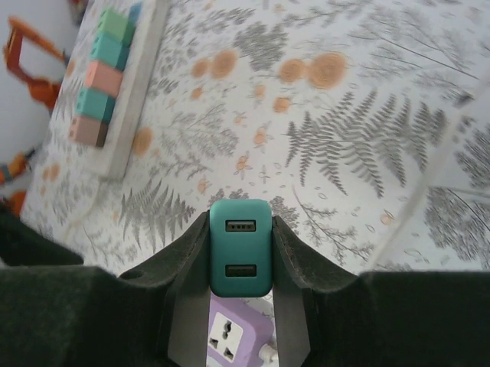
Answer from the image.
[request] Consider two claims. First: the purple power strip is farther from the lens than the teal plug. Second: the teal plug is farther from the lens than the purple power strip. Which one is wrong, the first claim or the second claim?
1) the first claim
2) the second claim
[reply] 2) the second claim
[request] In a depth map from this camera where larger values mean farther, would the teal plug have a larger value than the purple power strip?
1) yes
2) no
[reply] 2) no
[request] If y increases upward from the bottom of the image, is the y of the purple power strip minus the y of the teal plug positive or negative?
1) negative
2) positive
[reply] 1) negative
